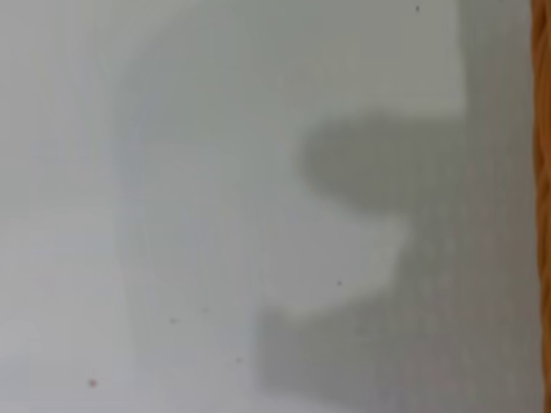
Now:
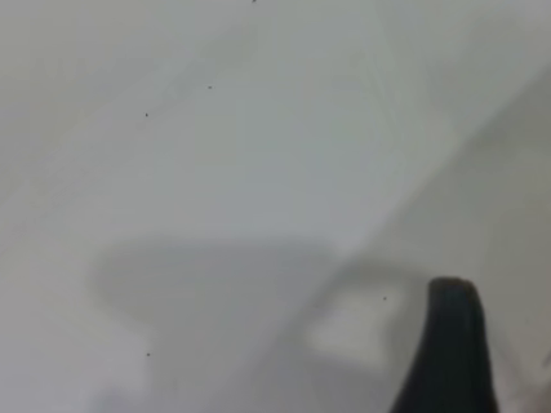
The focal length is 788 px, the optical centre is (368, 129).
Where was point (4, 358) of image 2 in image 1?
[171, 247]
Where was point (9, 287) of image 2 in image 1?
[199, 174]
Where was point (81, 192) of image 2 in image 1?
[301, 98]
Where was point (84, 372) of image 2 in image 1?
[243, 295]
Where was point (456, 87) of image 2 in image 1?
out of view
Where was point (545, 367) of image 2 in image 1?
out of view
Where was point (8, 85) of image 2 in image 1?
out of view
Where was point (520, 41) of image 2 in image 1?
out of view
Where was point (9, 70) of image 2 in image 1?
out of view
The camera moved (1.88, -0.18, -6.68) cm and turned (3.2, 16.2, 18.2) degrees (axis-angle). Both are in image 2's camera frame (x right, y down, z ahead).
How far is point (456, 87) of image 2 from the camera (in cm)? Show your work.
Same point in image 1: out of view, so can't triangulate
Depth by eye ≈ 37.0 cm
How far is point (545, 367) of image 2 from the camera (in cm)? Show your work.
Same point in image 1: out of view, so can't triangulate
Depth by eye ≈ 33.9 cm
